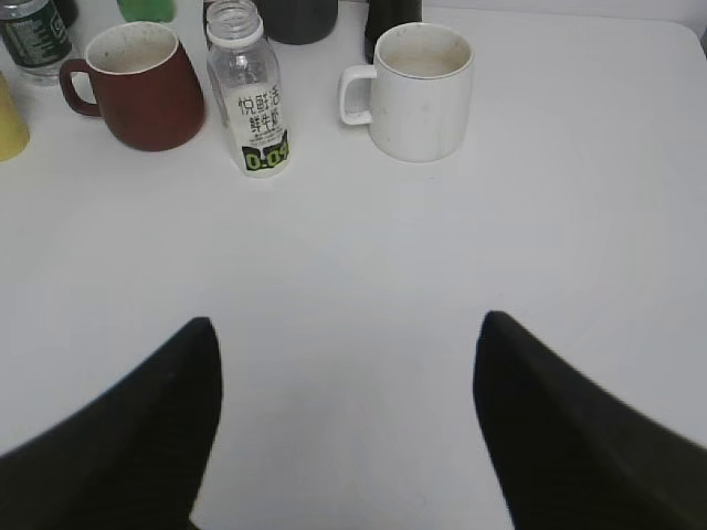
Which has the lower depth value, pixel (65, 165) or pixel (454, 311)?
pixel (454, 311)

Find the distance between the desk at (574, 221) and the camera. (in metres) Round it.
0.43

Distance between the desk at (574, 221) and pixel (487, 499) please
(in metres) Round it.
0.23

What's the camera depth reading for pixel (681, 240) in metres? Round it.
0.42

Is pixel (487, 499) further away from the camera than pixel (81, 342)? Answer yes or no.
No

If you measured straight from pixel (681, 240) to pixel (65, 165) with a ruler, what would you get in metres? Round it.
0.51

